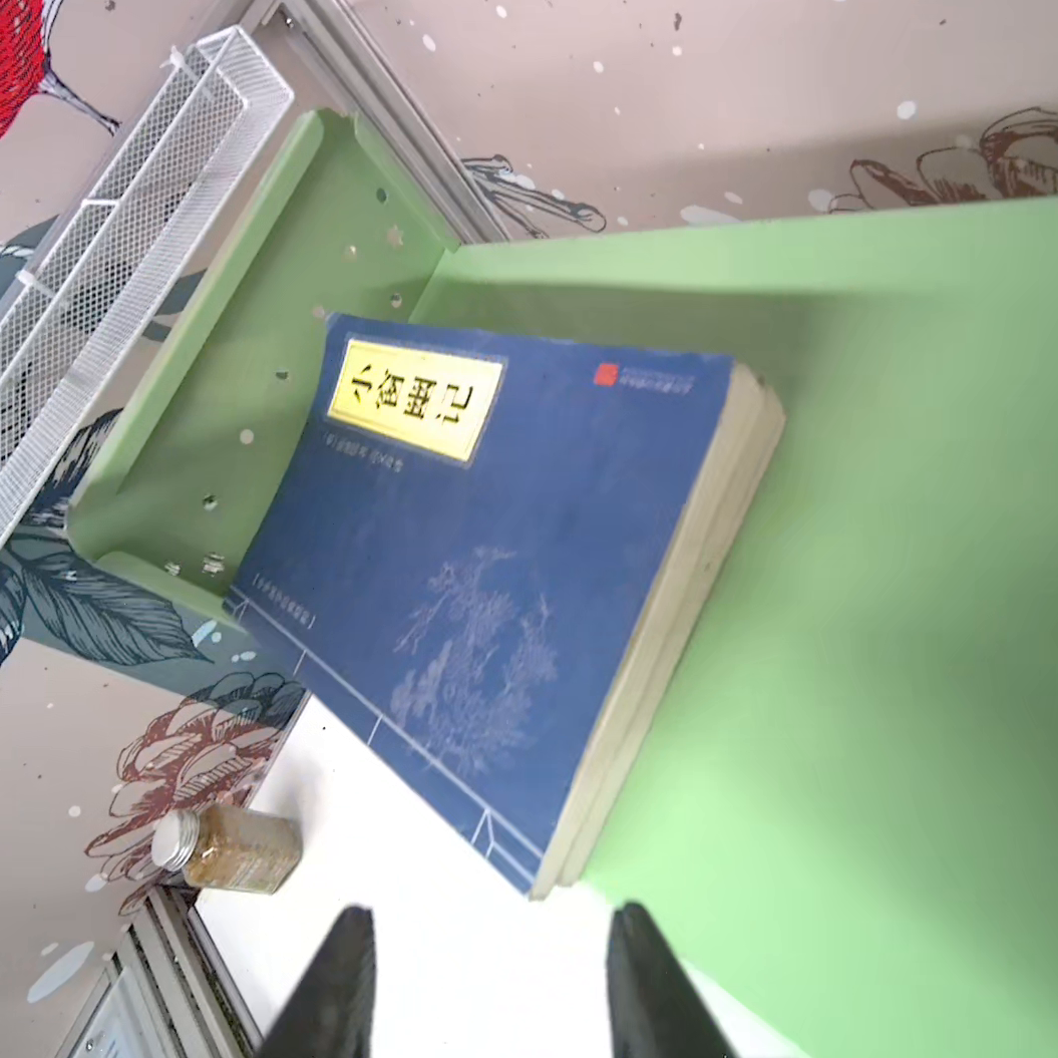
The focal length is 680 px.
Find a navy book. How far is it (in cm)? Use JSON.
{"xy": [463, 549], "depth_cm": 20.5}
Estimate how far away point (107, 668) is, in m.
0.62
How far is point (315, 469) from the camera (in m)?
0.27
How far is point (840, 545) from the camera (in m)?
0.17
